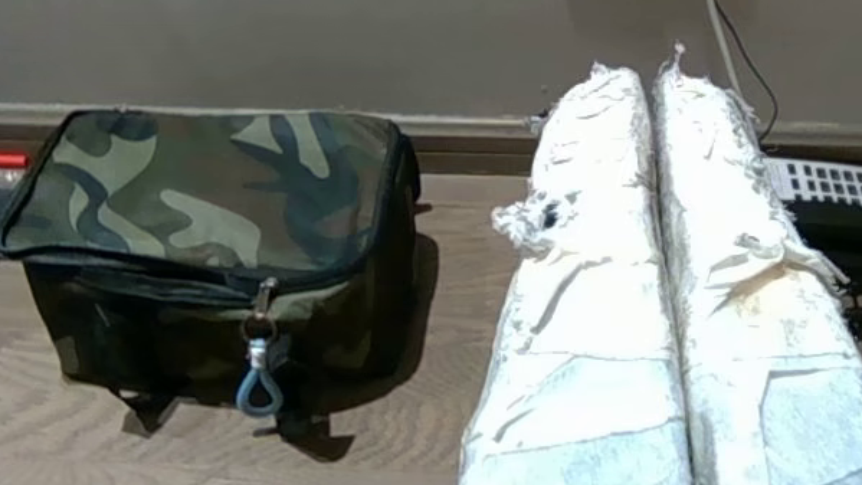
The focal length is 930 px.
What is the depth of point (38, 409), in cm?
83.6
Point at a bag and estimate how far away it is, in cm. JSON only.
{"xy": [209, 230], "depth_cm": 77.1}
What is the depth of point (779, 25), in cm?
93.6
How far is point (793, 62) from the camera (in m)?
0.968
